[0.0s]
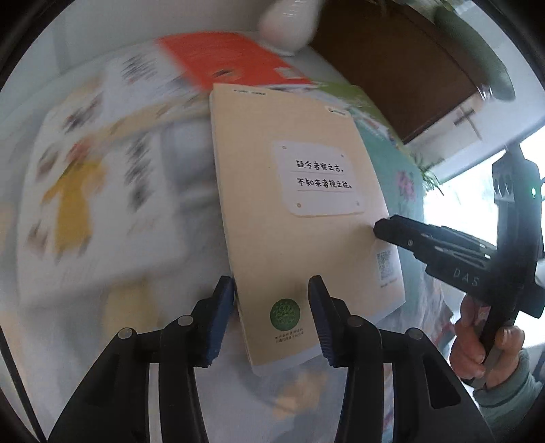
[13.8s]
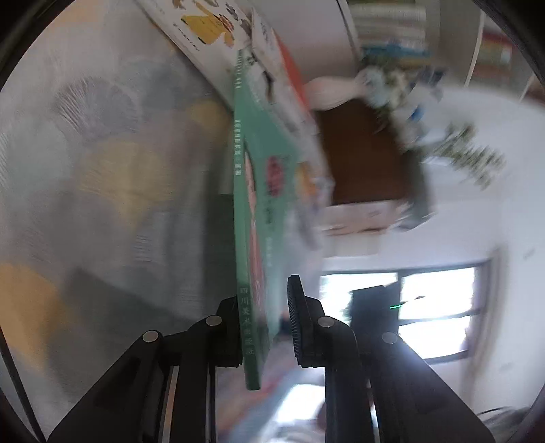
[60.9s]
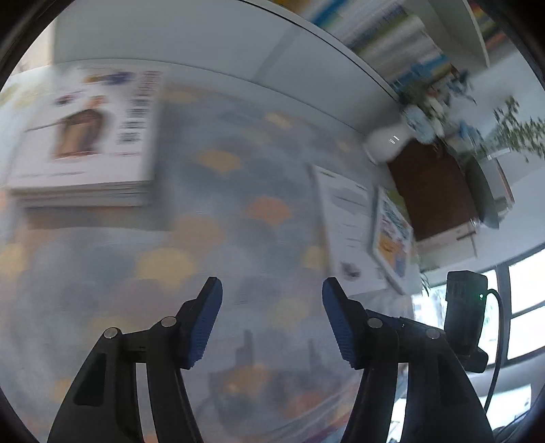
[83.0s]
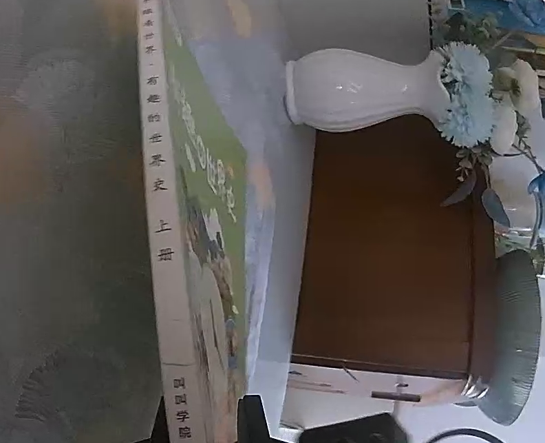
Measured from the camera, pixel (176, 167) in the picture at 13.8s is 11.2 centimeters away.
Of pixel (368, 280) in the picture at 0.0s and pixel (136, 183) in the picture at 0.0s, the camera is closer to pixel (136, 183) in the picture at 0.0s.
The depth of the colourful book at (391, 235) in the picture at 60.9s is 40.9 centimeters.
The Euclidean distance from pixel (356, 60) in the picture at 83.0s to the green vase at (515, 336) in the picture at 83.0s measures 37.5 centimeters.
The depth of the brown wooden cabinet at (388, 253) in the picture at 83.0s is 49.6 centimeters.
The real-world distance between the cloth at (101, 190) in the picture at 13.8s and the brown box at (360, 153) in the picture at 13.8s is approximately 59.3 centimeters.
